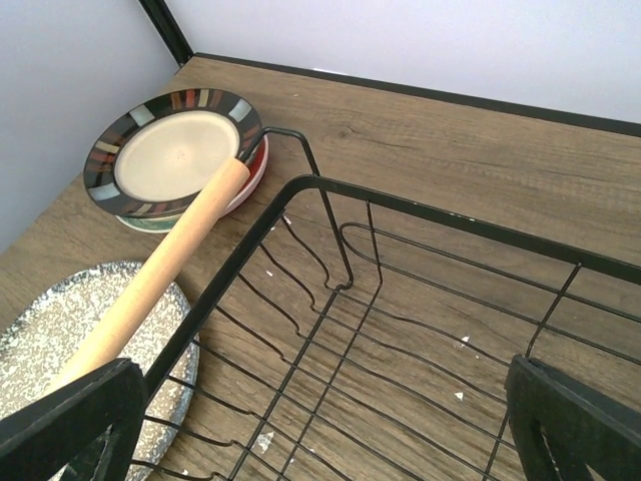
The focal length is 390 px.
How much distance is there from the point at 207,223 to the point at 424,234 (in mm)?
251

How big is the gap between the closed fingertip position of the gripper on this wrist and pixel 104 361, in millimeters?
156

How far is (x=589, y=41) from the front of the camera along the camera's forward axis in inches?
15.17

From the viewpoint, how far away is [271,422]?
0.352 meters

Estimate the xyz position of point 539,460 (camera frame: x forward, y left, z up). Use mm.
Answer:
(81, -46, -46)

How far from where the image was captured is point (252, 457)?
34.1cm

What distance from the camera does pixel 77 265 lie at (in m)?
0.514

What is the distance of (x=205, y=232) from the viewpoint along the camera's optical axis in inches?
9.29

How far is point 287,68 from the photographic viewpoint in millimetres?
628

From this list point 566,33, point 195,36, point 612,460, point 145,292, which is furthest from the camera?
point 195,36

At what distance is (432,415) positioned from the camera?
12.75 inches

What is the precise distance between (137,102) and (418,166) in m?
0.559

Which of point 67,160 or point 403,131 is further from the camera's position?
point 67,160

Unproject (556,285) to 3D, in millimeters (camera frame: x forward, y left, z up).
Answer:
(354, -217, -41)

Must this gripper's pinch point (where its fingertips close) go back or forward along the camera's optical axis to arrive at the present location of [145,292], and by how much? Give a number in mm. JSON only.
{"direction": "forward", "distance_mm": 119}

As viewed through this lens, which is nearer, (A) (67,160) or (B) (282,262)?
(B) (282,262)

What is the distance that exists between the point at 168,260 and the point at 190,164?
0.288 m

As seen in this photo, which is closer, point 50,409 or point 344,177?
point 50,409

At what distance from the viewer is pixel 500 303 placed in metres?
0.358

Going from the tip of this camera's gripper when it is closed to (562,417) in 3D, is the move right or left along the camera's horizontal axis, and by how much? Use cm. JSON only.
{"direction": "right", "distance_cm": 4.4}

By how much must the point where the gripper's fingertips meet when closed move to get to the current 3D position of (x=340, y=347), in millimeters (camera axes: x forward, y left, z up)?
(278, -19, -67)

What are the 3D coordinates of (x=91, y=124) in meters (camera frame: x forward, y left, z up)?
(0.672, 0.395, 0.201)

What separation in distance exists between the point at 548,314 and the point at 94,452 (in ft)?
0.888

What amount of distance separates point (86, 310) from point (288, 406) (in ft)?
0.915

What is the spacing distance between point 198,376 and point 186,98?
1.200ft

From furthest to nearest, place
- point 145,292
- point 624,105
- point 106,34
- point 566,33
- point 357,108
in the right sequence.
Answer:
1. point 106,34
2. point 357,108
3. point 624,105
4. point 566,33
5. point 145,292

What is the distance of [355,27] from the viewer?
515 mm
